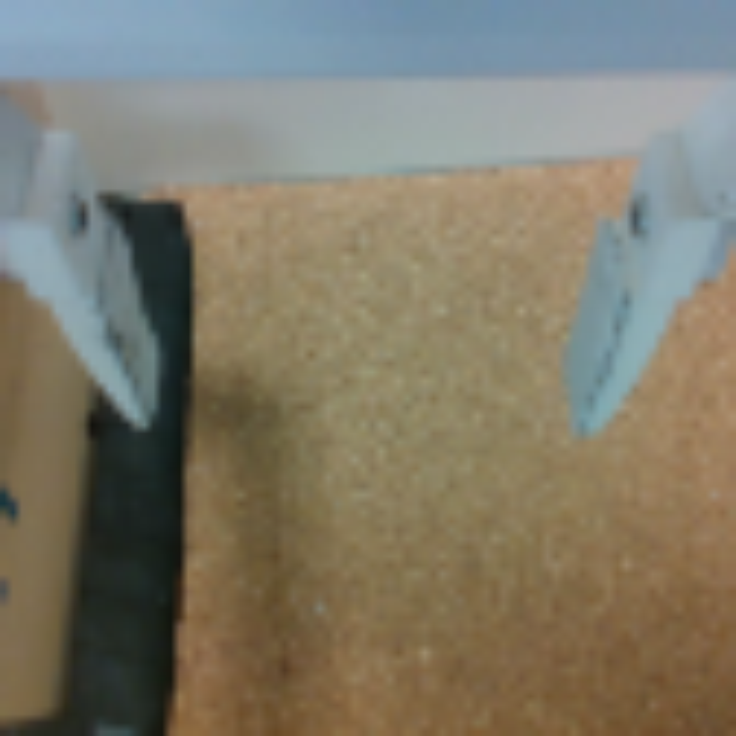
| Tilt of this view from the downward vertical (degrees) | 32 deg |
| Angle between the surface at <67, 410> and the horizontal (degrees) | 89 deg |
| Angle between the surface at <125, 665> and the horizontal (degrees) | 13 deg |
